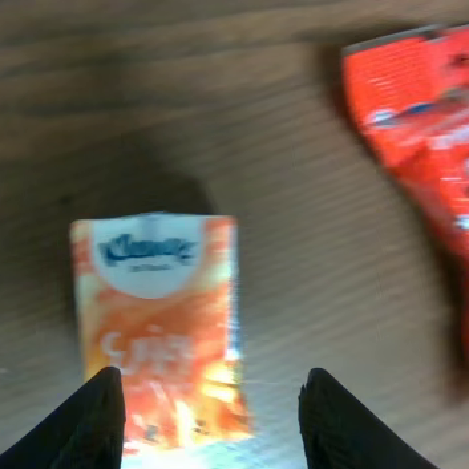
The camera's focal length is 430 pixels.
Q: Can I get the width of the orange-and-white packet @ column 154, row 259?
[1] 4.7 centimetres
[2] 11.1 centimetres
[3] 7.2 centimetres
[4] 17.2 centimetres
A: [1] 4.7 centimetres
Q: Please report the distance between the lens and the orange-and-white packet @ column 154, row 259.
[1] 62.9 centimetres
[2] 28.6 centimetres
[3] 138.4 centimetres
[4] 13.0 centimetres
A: [4] 13.0 centimetres
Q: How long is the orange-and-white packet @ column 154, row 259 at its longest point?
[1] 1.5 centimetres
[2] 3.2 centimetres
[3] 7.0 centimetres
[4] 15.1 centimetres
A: [3] 7.0 centimetres
